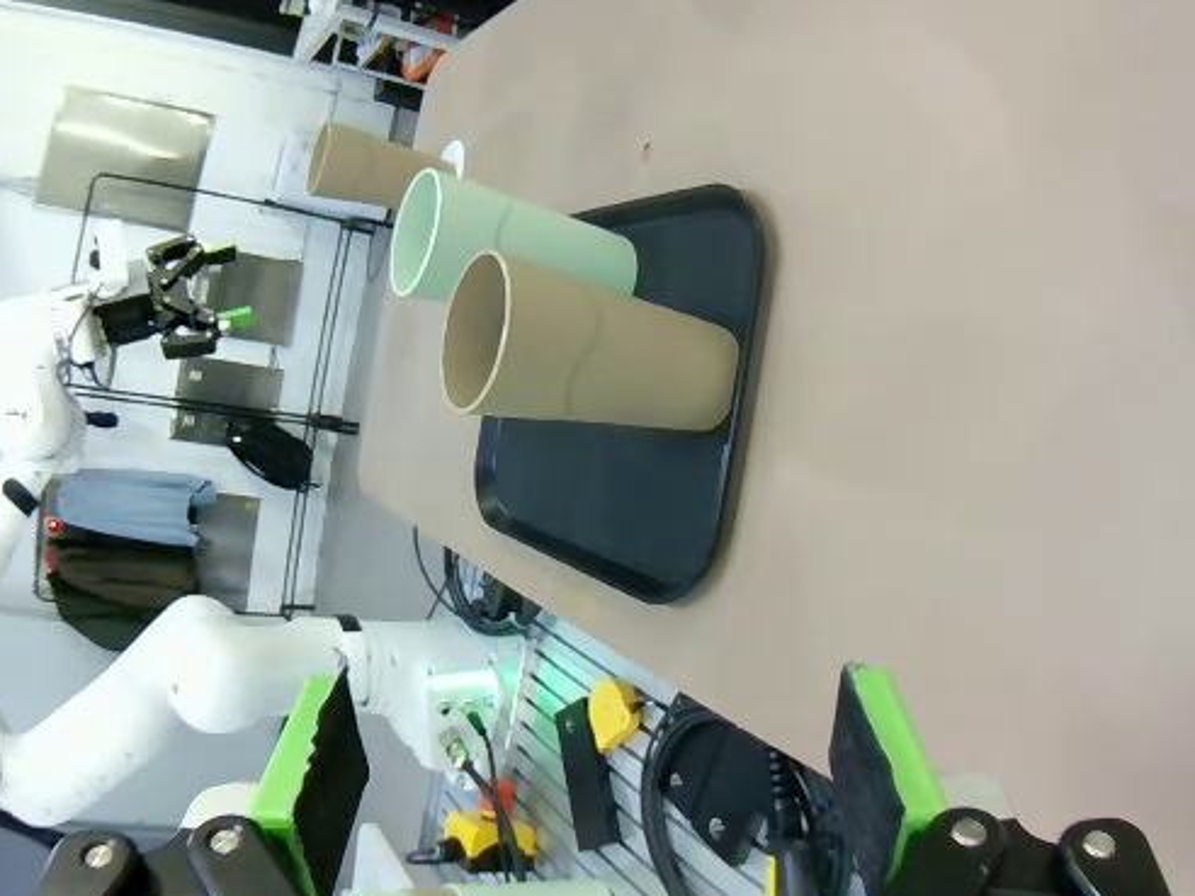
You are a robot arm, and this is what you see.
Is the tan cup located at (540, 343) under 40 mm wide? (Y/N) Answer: N
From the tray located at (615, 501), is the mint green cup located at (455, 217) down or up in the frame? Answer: up
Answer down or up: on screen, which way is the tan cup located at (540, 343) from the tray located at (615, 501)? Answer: up
